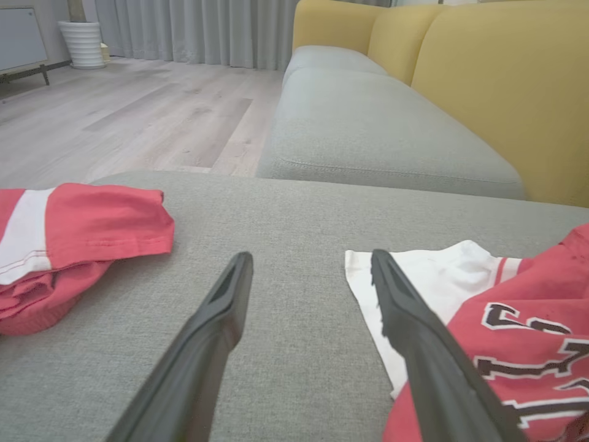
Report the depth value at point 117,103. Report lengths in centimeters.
194.9
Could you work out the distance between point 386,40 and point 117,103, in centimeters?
175.5
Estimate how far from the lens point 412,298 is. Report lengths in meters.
0.080
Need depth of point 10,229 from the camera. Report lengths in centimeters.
23.3
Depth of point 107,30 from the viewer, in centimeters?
330.6
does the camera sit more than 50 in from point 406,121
no
